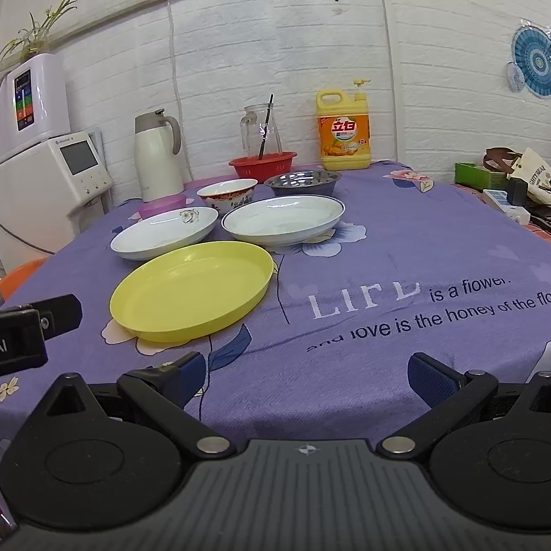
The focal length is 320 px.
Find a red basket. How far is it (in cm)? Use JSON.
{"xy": [274, 163], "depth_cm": 74.0}
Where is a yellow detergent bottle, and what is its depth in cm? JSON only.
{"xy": [344, 119], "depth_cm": 76.8}
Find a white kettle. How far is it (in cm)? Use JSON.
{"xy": [156, 142], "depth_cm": 72.3}
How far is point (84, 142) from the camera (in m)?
0.723
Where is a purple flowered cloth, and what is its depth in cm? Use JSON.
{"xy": [431, 272], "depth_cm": 30.5}
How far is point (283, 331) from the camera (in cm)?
24.8
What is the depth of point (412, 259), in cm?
33.4
